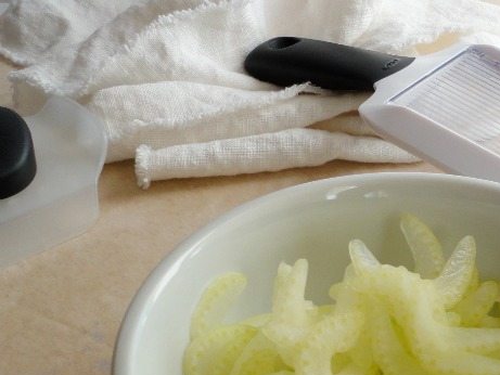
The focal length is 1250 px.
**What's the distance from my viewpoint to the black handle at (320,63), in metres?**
0.73 m

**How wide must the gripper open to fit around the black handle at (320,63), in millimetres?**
25 mm

